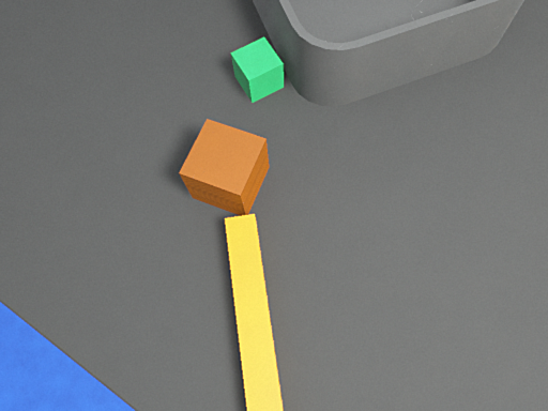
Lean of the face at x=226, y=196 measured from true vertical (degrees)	0°
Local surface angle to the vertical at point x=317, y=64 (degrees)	0°
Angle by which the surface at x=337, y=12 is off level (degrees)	0°
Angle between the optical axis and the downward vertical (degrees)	21°
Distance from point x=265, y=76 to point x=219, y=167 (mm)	115 mm
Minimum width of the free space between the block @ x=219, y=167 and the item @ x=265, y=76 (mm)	60 mm
